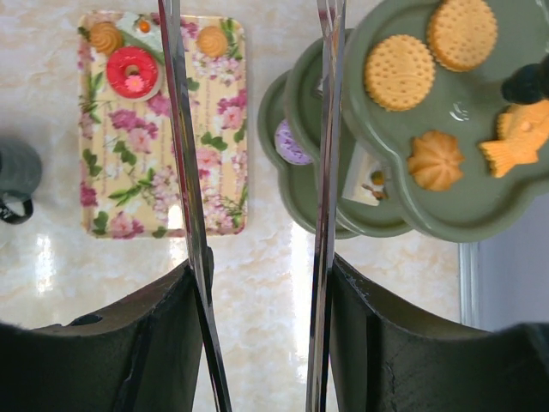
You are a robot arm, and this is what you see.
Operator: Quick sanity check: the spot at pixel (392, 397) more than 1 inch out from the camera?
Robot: yes
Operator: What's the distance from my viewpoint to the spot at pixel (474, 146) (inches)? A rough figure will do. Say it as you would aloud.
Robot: ten inches
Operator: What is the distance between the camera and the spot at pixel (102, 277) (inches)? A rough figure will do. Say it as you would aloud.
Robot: eighteen inches
